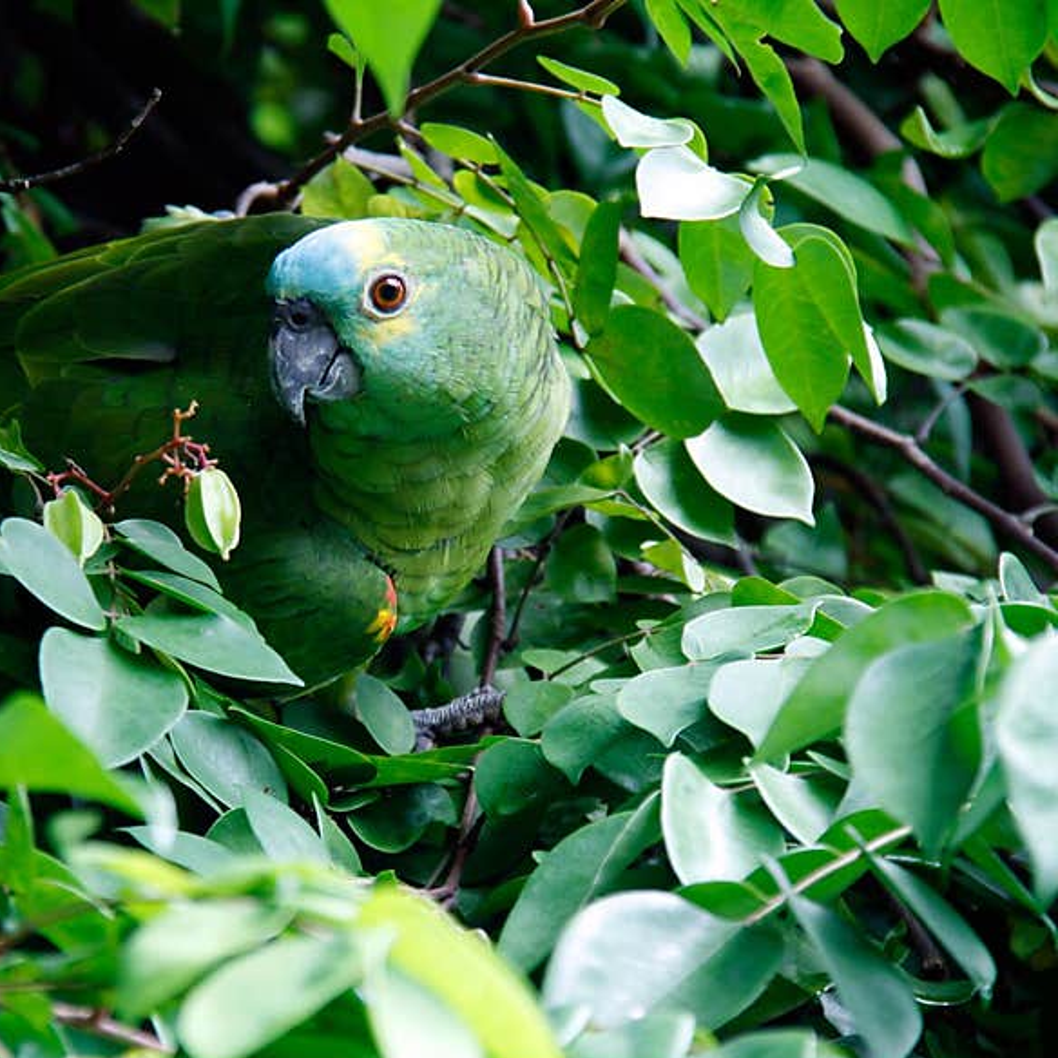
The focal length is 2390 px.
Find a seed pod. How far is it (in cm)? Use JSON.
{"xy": [212, 511], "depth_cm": 48.5}
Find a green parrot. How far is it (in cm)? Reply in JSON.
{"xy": [296, 399], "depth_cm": 56.4}
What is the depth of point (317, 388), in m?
0.565
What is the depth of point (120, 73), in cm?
77.3
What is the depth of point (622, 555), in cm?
58.1
